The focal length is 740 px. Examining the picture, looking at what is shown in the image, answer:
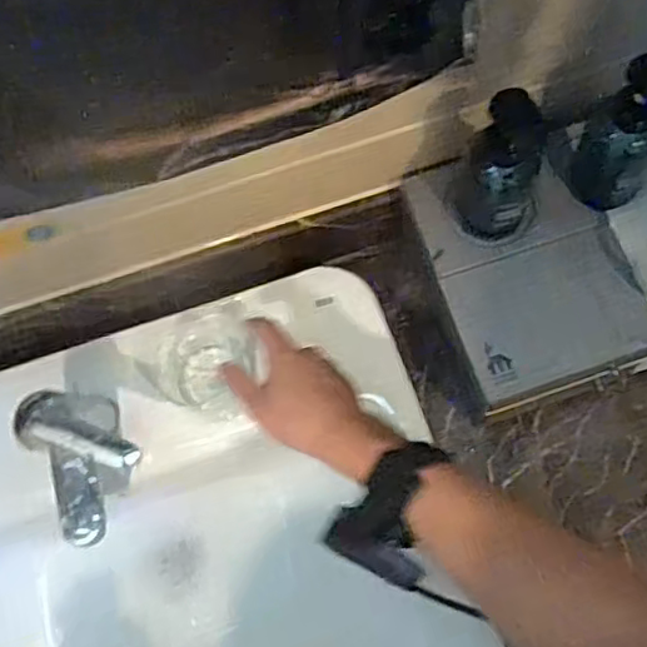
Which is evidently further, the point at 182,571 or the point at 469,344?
the point at 182,571

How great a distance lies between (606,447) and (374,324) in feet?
0.87

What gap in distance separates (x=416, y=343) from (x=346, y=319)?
113mm

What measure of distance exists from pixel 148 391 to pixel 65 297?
13.3 centimetres

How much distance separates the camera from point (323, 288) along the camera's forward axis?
2.297ft

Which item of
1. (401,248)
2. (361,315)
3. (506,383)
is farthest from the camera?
(401,248)

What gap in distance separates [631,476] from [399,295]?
292 millimetres

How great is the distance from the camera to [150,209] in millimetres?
715

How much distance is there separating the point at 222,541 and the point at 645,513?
410 mm

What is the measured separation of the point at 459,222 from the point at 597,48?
189 millimetres

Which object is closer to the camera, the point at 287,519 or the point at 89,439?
the point at 89,439

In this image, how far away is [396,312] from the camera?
0.78 m

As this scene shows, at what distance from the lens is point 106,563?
756 mm

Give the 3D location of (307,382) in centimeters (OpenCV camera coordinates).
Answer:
(-1.1, 4.3, 55.2)

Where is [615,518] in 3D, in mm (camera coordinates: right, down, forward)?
(280, 188, 700)

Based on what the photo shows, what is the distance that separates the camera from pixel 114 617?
0.74 m

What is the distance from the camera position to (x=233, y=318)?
698mm

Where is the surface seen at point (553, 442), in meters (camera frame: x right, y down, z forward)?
(0.230, 0.119, 0.729)

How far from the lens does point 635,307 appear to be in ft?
2.07

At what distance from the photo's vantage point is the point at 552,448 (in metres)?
0.73

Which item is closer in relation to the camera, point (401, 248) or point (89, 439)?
point (89, 439)

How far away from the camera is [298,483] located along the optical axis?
28.98 inches

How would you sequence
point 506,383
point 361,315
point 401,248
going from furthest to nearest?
point 401,248 → point 361,315 → point 506,383
